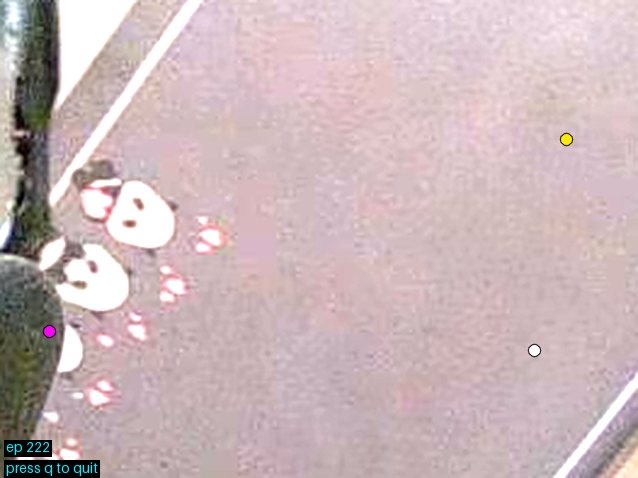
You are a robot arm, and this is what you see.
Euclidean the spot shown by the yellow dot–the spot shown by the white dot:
0.15m
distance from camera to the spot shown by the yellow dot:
0.63m
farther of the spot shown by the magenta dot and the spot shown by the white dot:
The spot shown by the white dot
